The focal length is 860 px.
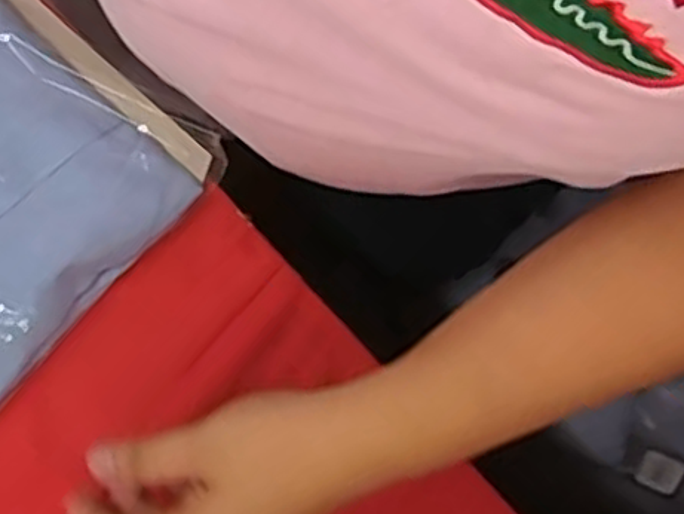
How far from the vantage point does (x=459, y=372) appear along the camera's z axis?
15.68 inches

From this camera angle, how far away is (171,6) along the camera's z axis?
0.34m

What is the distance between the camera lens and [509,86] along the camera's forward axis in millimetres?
261

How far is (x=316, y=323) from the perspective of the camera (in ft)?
1.73

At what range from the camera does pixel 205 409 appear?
512 mm

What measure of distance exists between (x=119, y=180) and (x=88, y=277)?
6.0 centimetres

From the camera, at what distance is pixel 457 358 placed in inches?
15.81

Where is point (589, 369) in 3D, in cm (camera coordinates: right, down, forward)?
(9.7, 4.3, 39.5)

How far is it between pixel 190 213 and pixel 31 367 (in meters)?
0.13

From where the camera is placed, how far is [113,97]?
498 millimetres

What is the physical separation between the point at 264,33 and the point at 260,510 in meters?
0.21

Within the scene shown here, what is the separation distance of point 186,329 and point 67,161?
123 millimetres

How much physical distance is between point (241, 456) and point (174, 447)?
0.112 feet

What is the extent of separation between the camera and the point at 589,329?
39.1cm

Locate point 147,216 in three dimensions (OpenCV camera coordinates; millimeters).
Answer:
(-115, -24, 500)

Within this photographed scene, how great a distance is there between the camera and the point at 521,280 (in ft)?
1.35

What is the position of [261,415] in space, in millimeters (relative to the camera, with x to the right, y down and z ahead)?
(-40, 73, 416)
